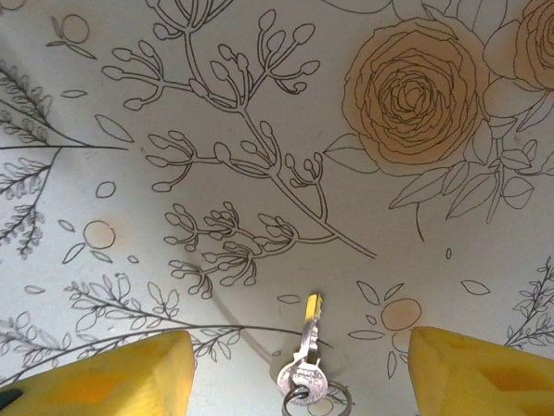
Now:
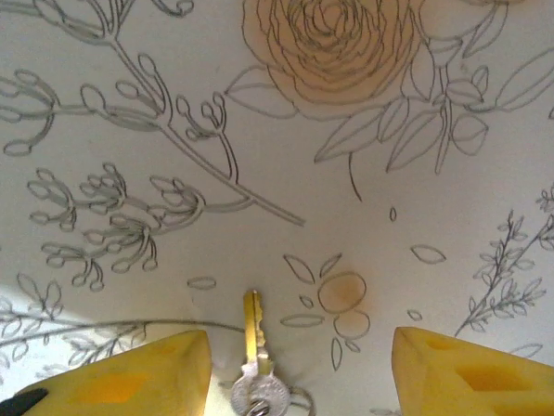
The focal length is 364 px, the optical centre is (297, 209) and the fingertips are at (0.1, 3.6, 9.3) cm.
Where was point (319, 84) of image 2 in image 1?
[398, 149]
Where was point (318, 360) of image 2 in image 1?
[375, 368]
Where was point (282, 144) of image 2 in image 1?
[364, 193]
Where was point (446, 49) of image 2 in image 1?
[503, 125]
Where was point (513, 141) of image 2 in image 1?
out of view
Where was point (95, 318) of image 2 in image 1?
[202, 320]
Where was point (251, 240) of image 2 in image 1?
[331, 268]
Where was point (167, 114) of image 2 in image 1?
[277, 166]
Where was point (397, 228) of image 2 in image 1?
[451, 265]
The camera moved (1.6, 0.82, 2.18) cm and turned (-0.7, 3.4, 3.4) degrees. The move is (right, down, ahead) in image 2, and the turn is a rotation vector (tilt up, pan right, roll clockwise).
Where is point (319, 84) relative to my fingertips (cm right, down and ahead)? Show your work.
Same point in image 1: (398, 149)
Lens distortion: small
With the camera's turn undone = (398, 149) rotated by (0.7, -3.4, -3.4) degrees = (371, 140)
Shift in y = 140 - 84 = 56 px
Pixels from centre = 140 - 209 = -69 px
Depth = (focal length × move down - pixels from centre × move ahead) / shift = (364 × 0.82 - (-69) × 2.18) / 56 = (298.48 - (-150.42)) / 56 = 448.9 / 56 = 8.0 cm
Right of the camera = (x - centre x) × depth / focal length = (319 - 297) × 8.0 / 364 = 0.5 cm
Down from the camera = (y - centre y) × depth / focal length = (84 - 209) × 8.0 / 364 = -2.7 cm
Offset = (right, down, depth) - fingertips = (0.5, -2.7, 8.0) - (0.1, 3.6, 9.3) = (0.4, -6.3, -1.3) cm
Between the fingers? no
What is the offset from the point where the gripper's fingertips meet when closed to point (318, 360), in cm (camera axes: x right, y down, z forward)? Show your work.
Same point in image 1: (375, 368)
Lens distortion: small
With the camera's turn undone = (375, 368) rotated by (0.7, -3.4, -3.4) degrees = (361, 357)
Shift in x = 361 - 318 = 43 px
Pixels from centre = 361 - 297 = 64 px
Depth = (focal length × move right - pixels from centre × move ahead) / shift = (364 × 1.6 - 64 × 2.18) / 43 = (582.4 - 139.52) / 43 = 442.88 / 43 = 10.3 cm
Right of the camera = (x - centre x) × depth / focal length = (318 - 297) × 10.3 / 364 = 0.6 cm
Down from the camera = (y - centre y) × depth / focal length = (360 - 209) × 10.3 / 364 = 4.3 cm
Offset = (right, down, depth) - fingertips = (0.6, 4.3, 10.3) - (0.1, 3.6, 9.3) = (0.5, 0.7, 1.0) cm
Between the fingers? maybe
